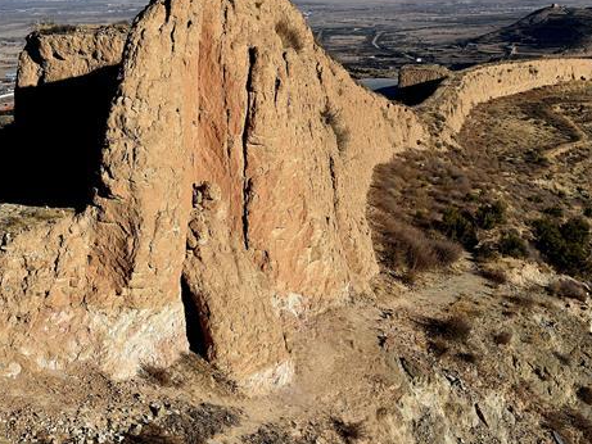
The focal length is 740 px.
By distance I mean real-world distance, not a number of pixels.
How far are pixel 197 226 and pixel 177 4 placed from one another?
11.5ft

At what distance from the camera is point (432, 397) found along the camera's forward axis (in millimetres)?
13084

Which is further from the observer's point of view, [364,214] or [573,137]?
[573,137]

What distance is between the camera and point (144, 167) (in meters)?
10.7

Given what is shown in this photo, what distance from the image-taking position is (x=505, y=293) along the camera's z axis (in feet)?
56.1

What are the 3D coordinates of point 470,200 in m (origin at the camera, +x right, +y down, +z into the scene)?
(5.22, -0.64, 21.94)

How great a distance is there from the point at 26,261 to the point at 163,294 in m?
2.02

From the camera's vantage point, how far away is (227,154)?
1247 centimetres

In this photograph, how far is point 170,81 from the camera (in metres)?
11.2

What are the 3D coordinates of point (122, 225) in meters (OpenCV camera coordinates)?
(-2.49, 0.03, 10.74)

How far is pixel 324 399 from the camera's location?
12171 millimetres

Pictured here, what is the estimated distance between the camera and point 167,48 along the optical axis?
36.7 ft

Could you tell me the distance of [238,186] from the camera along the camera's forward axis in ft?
41.2

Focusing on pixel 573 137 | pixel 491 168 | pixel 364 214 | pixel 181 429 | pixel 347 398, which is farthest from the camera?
pixel 573 137

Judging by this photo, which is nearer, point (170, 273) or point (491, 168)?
point (170, 273)

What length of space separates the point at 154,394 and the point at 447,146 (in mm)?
18946

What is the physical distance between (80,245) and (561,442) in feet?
30.2

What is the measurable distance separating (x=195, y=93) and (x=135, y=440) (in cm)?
553

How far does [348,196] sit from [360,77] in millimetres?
54774

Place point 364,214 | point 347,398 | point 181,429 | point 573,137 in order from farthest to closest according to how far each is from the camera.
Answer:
point 573,137, point 364,214, point 347,398, point 181,429

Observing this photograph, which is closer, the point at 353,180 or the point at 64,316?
the point at 64,316

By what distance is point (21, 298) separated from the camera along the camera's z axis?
1025 cm

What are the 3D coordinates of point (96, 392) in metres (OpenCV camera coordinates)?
(-2.67, 2.27, 10.20)
